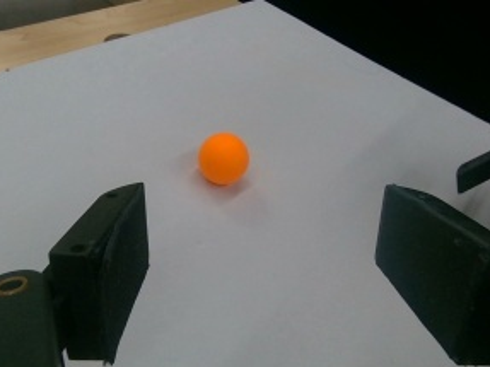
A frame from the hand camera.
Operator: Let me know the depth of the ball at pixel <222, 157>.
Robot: I'd say 27.9 centimeters.
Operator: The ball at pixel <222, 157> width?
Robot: Best guess: 4.1 centimeters.
